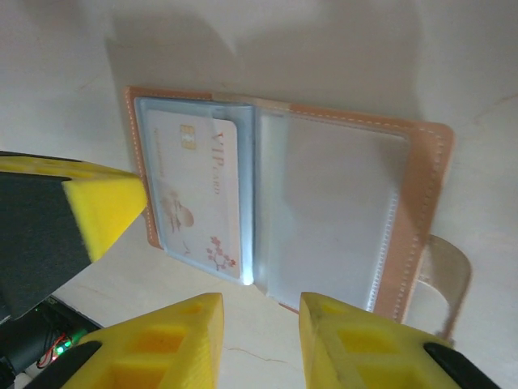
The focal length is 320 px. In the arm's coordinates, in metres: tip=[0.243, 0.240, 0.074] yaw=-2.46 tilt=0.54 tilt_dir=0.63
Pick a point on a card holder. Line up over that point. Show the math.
Card holder: at (421, 203)
Where the gripper would land: (331, 221)
Error right in the image ≈ 0.033 m
Error up in the image ≈ 0.018 m
Image right, in the arm's axes = (cos(yaw), sin(yaw)) = (cos(-2.46), sin(-2.46)) = (-0.777, -0.630)
Image up, in the arm's axes = (-sin(yaw), cos(yaw)) = (0.630, -0.777)
Move = error right * image right + error up * image up = 0.033 * (-0.777, -0.630) + 0.018 * (0.630, -0.777) = (-0.014, -0.035) m
Target = tip + move = (0.243, 0.240) + (-0.014, -0.035) = (0.229, 0.205) m
Length of the move = sqrt((-0.014)^2 + (-0.035)^2) = 0.038 m
Lined up to begin with (within 0.02 m)? 0.038 >= 0.02, so no
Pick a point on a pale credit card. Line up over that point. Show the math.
Pale credit card: at (194, 186)
Where the gripper would land: (331, 221)
Error right in the image ≈ -0.065 m
Error up in the image ≈ 0.007 m
Image right, in the arm's axes = (cos(yaw), sin(yaw)) = (cos(-2.46), sin(-2.46)) = (-0.777, -0.630)
Image up, in the arm's axes = (-sin(yaw), cos(yaw)) = (0.630, -0.777)
Move = error right * image right + error up * image up = -0.065 * (-0.777, -0.630) + 0.007 * (0.630, -0.777) = (0.055, 0.036) m
Target = tip + move = (0.243, 0.240) + (0.055, 0.036) = (0.298, 0.276) m
Length of the move = sqrt(0.055^2 + 0.036^2) = 0.066 m
Lined up to begin with (within 0.02 m)? 0.066 >= 0.02, so no
